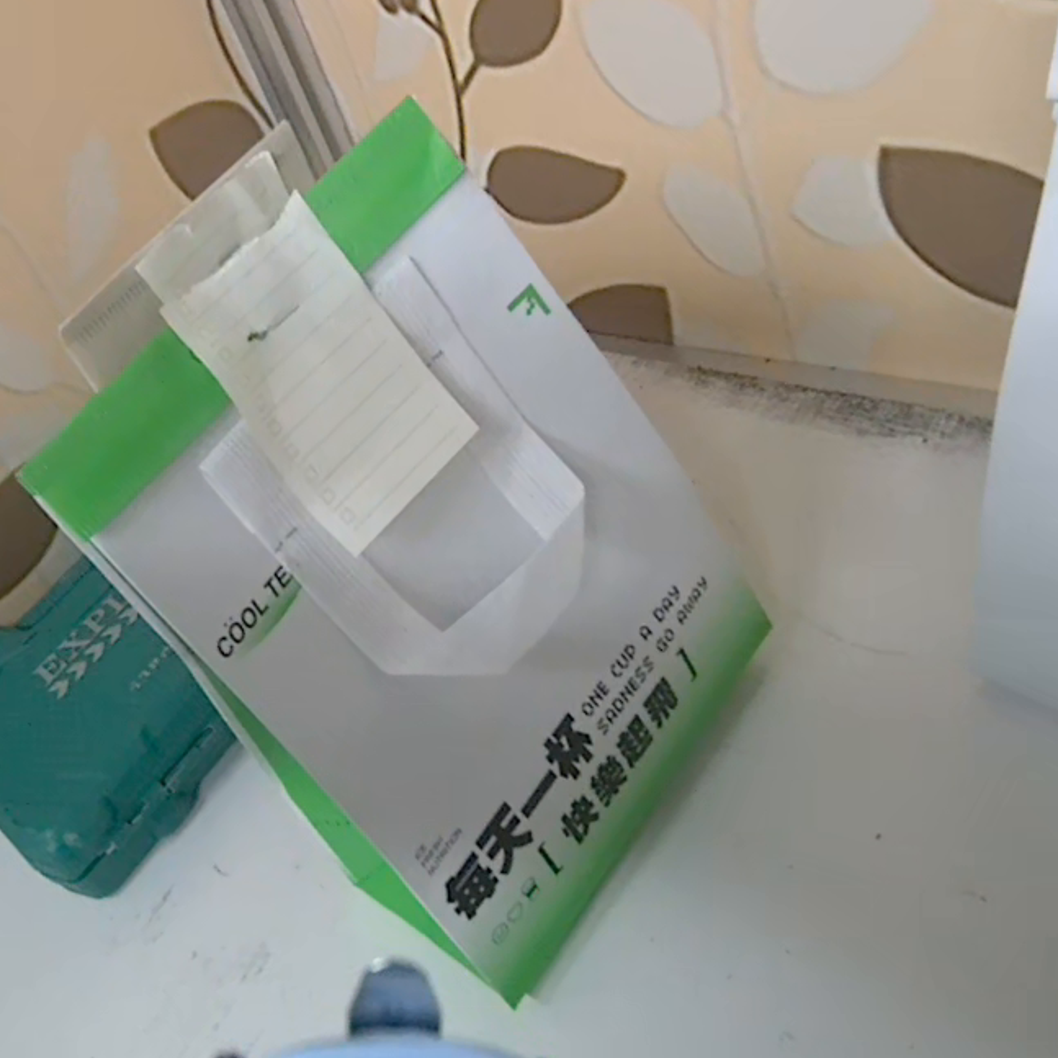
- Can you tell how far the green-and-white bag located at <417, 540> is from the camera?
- Looks like 0.412 meters.
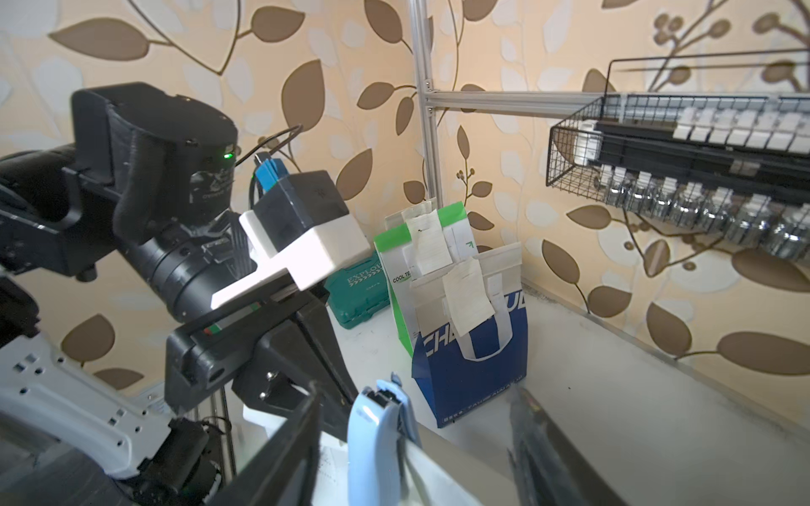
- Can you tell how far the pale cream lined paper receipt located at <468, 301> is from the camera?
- Looks like 0.437 meters.
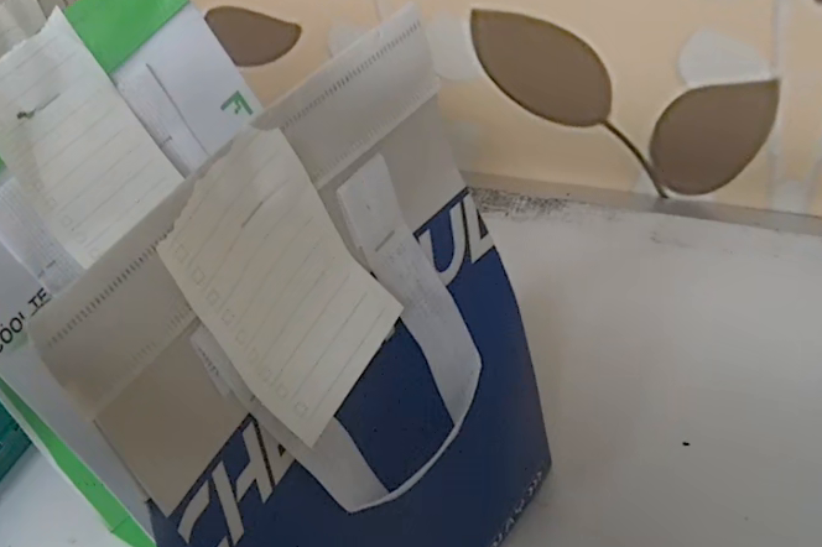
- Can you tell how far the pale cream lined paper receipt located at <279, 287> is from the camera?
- Looks like 0.319 meters.
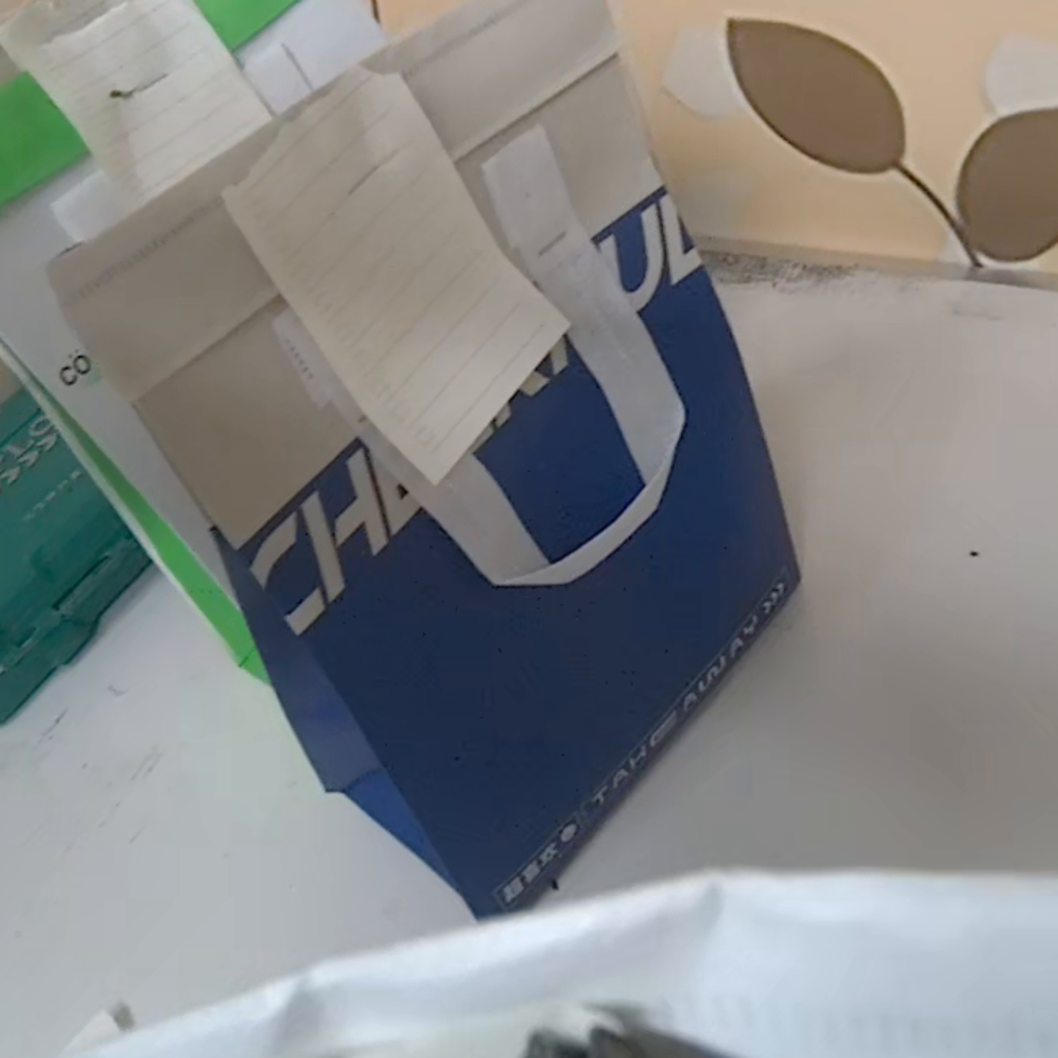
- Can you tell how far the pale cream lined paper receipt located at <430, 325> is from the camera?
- Looks like 0.343 meters.
